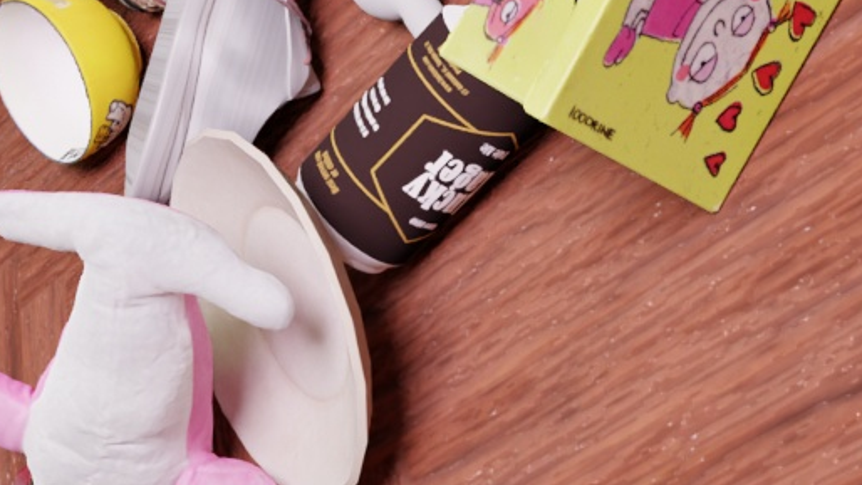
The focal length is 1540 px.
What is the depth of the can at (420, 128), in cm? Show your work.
Edges: (345, 259), (507, 96)
Real size ≈ 11.2 cm
Size in pixels = √((507 − 345)² + (259 − 96)²) = 230 px
Distance = focal length × real size / size in pixels = 1540 × 11.2 / 230 = 75.0 cm
